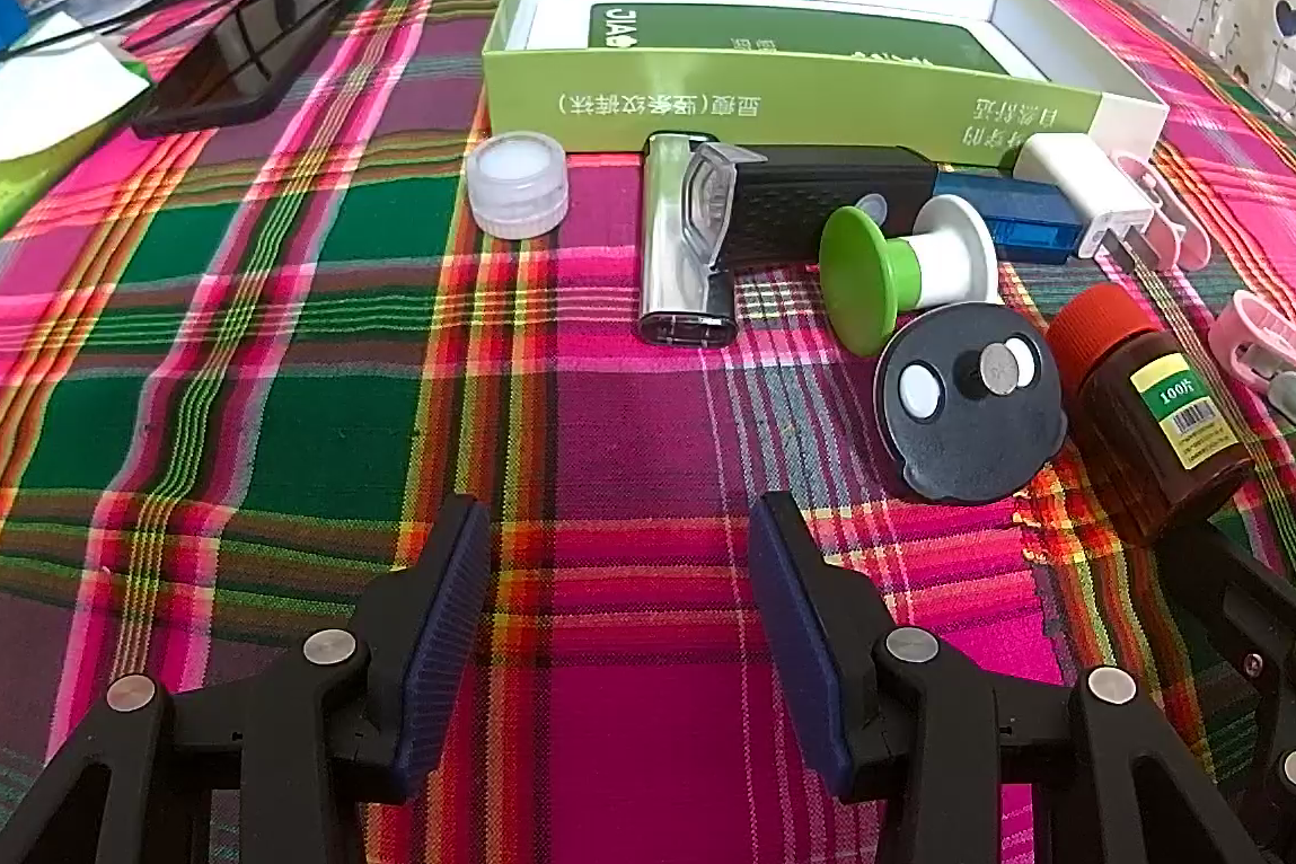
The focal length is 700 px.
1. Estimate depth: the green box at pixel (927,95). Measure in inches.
Somewhere near 7.4 in.
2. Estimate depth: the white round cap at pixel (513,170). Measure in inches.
Somewhere near 6.9 in.
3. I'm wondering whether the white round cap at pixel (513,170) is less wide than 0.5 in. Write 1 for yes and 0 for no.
0
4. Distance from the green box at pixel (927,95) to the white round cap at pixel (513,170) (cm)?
I'd say 12.5 cm.
